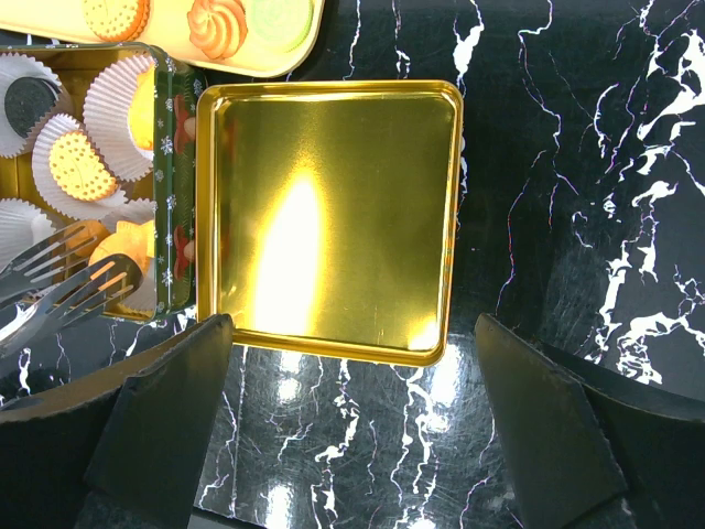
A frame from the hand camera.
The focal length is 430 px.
If you cut the photo in half but wanted to keep the part of the beige tray at column 57, row 19, which half would you throw away, right or left?
(1) right
(2) left
1
If the camera had to dodge the beige tray at column 57, row 19, which way should it dodge, right or left?
(1) right
(2) left
1
